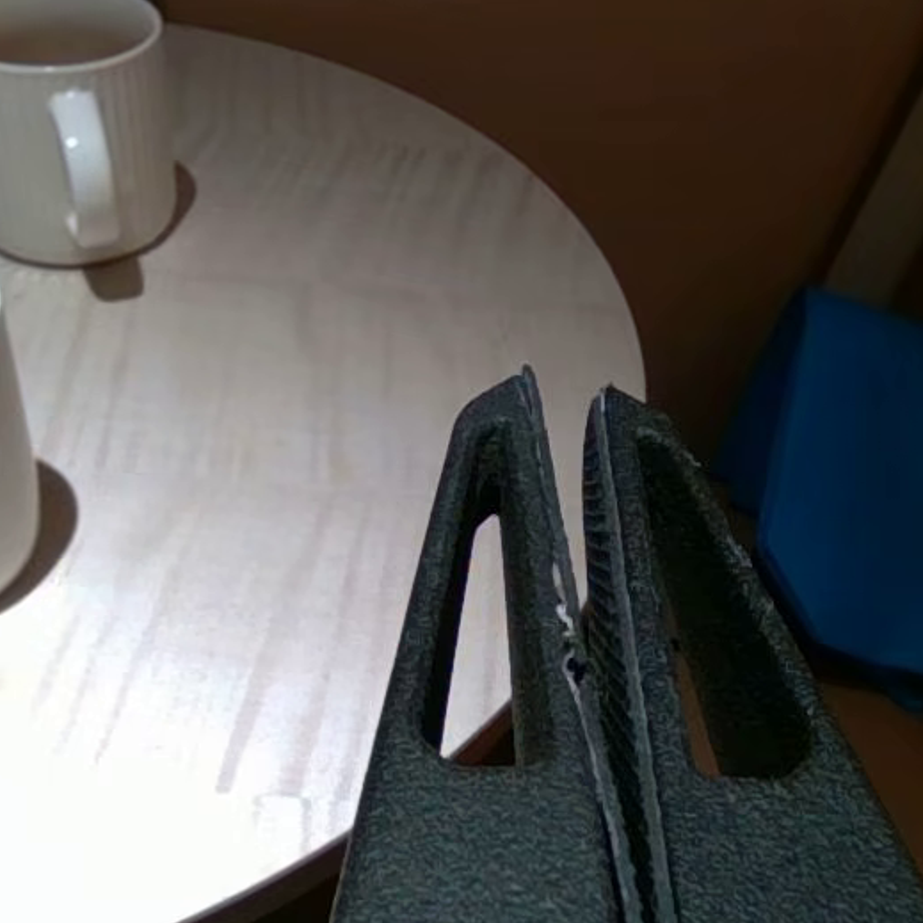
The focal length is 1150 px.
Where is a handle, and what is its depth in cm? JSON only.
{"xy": [91, 221], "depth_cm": 47.4}
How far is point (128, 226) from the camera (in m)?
0.51
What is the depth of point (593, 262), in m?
0.56
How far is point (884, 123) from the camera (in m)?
0.80
